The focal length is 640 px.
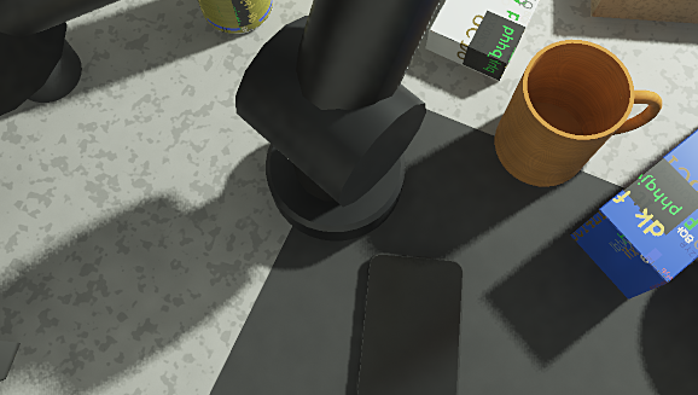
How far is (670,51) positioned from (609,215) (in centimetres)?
21.3

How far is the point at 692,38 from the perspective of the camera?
583 millimetres

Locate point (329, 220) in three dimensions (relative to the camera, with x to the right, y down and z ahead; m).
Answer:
(-0.015, 0.018, 0.493)

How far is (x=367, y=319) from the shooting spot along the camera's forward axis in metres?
0.495

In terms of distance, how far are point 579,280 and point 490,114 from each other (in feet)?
0.527

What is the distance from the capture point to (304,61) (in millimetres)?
376

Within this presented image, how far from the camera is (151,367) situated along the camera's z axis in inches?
19.41

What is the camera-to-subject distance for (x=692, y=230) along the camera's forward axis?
45.5 centimetres

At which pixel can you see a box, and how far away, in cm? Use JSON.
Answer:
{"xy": [483, 18], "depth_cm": 55.6}

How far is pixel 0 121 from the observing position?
1.845 feet

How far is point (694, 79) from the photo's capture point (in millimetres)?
569

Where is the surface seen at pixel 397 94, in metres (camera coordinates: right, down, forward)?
(0.030, -0.062, 0.390)

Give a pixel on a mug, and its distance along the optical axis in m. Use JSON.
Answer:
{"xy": [570, 104], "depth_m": 0.544}

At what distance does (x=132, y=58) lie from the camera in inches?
22.88
